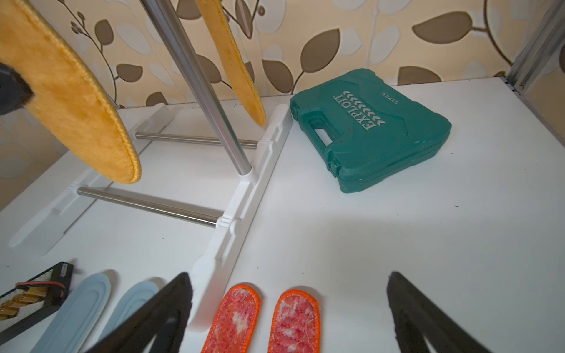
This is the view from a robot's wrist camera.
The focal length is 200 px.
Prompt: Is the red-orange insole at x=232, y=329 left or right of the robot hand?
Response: Left

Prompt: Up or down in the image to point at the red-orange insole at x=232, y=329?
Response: Down

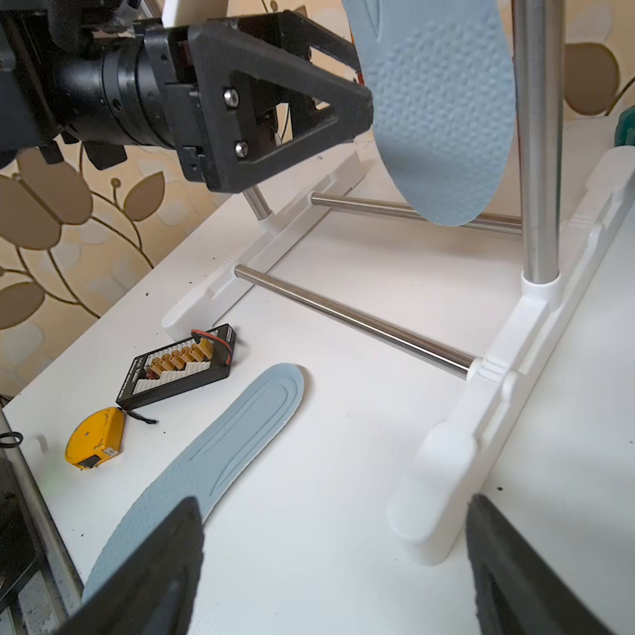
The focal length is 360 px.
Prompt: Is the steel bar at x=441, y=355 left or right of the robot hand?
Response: Right

